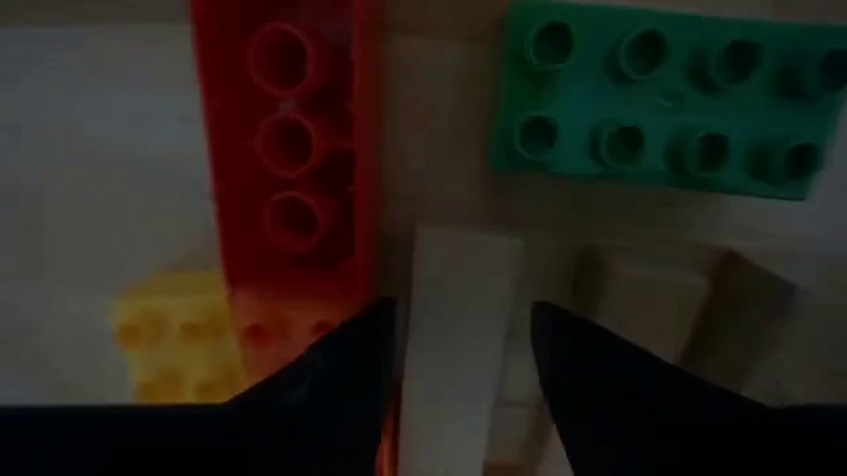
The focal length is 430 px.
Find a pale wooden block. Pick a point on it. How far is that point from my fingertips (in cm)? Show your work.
Where the fingertips would meet: pixel (469, 314), depth ~ 10.9 cm
Pale wooden block: pixel (458, 329), depth ~ 11.2 cm
Forward = object depth - fingertip depth = 11.2 - 10.9 = 0.3 cm
Right of the fingertips ~ -0.3 cm
Down from the fingertips ~ 0.5 cm
Total distance = sqrt(forward**2 + right**2 + down**2) = sqrt(0.3**2 + (-0.3)**2 + 0.5**2) = 0.7 cm
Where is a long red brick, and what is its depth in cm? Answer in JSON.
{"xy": [294, 158], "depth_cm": 9.1}
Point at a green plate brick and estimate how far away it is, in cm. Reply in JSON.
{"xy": [655, 98], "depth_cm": 8.2}
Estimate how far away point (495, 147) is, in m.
0.09
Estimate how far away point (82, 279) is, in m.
0.13
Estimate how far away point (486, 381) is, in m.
0.12
